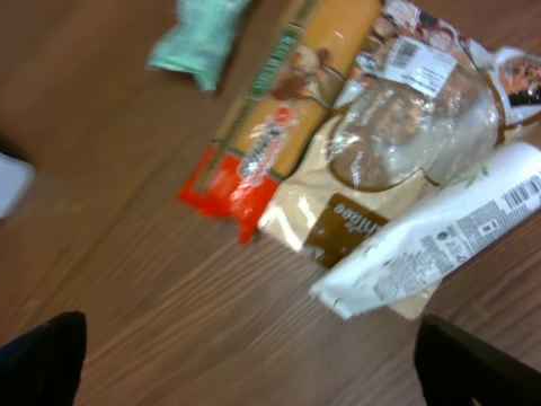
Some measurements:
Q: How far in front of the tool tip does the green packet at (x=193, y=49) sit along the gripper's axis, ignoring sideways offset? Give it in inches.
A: 13.0
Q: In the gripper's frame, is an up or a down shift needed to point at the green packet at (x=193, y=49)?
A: up
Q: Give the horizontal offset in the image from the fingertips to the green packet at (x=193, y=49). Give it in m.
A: left: 0.059
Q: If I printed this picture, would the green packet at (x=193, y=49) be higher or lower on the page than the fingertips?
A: higher
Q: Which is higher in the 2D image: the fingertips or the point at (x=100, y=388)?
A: the fingertips
